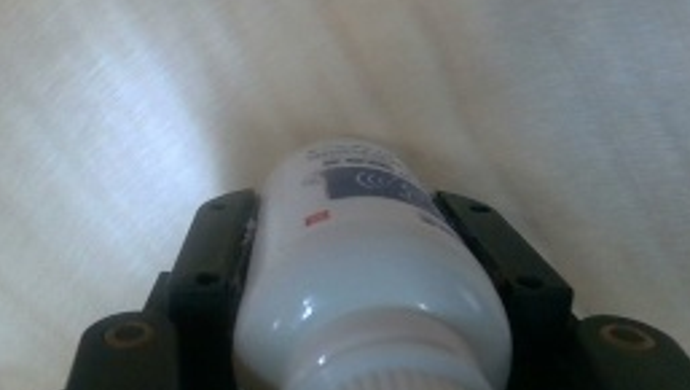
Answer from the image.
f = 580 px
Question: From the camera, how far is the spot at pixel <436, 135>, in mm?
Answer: From the lens, the spot at pixel <436, 135> is about 108 mm away.

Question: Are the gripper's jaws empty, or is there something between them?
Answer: There is something between the jaws.

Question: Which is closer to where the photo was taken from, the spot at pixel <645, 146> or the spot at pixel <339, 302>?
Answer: Between the spot at pixel <645, 146> and the spot at pixel <339, 302>, the lens is nearest to the spot at pixel <339, 302>.

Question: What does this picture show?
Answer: A white bottle with a ribbed cap and a dark blue and red label sits between two black gripper jaws, over a pale, cloth-like surface.

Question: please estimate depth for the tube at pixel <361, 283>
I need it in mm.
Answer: The tube at pixel <361, 283> has a depth from the camera of 67 mm.

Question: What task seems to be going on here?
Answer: Gripping a white bottle

